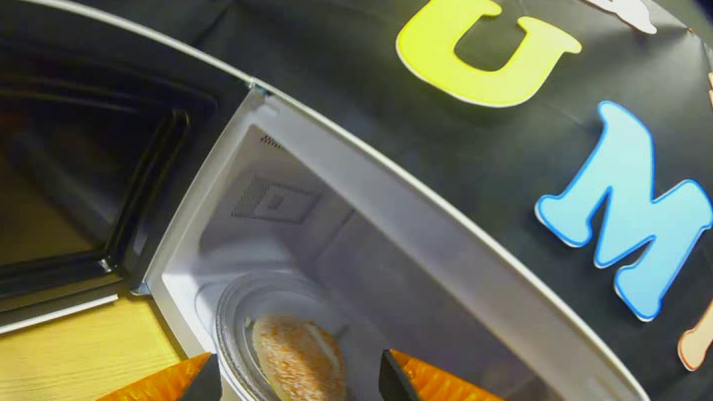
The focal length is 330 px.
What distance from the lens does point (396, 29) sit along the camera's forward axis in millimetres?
583

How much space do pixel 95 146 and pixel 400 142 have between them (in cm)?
48.4

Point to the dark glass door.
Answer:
(0,180)

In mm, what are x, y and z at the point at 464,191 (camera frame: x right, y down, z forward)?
(178, -20, 506)

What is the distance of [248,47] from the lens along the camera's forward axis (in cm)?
68.4

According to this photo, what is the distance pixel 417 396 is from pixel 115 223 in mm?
239

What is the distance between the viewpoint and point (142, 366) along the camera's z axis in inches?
7.08

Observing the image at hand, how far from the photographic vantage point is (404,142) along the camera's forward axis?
1.821ft

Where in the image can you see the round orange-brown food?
(300, 365)

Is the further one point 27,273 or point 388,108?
point 388,108

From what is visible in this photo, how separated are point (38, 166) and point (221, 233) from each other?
0.599ft

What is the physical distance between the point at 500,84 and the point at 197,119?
20.15 inches

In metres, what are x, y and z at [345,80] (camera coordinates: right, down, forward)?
(-0.015, -0.277, 0.610)

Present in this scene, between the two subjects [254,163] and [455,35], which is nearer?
[254,163]

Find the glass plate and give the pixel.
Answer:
(251,311)

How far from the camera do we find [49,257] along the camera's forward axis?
5.60 inches

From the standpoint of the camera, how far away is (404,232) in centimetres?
16.0

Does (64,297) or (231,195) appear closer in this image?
(64,297)

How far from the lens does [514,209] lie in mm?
471

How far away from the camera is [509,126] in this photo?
19.40 inches
